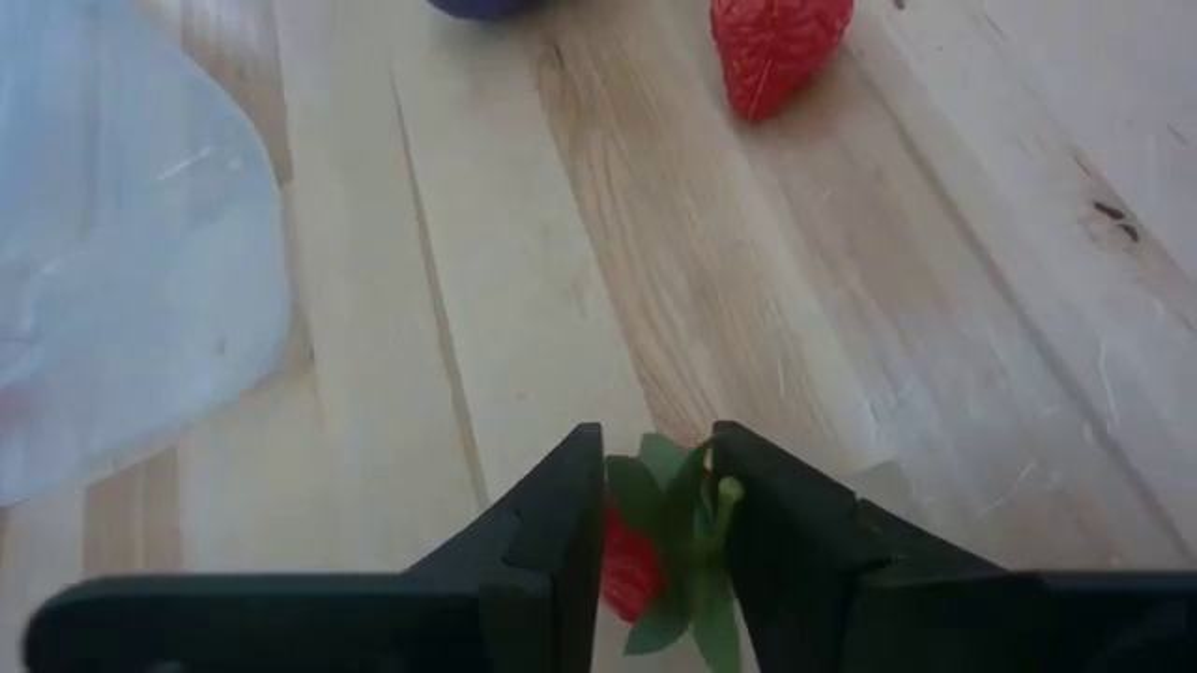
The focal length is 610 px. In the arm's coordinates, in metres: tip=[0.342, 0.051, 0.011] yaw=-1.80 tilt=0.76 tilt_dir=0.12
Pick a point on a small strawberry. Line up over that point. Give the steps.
Small strawberry: at (644, 559)
Spot straight below the gripper: (672, 451)
Offset right in the picture ≈ -0.005 m
Offset up in the picture ≈ -0.020 m
Picture right, in the arm's axes = (cos(yaw), sin(yaw)) = (cos(-1.80), sin(-1.80)) = (-0.227, -0.974)
Picture up, in the arm's axes = (-sin(yaw), cos(yaw)) = (0.974, -0.227)
Move = offset right · picture right + offset up · picture up = -0.005 · (-0.227, -0.974) + (-0.020) · (0.974, -0.227) = (-0.018, 0.009) m
Target = tip + move = (0.342, 0.051) + (-0.018, 0.009) = (0.324, 0.060) m
Distance to move = √((-0.018)² + 0.009²) = 0.02012 m
Lined up before moving (within 0.02 m)? 0.02012 ≥ 0.02, so no
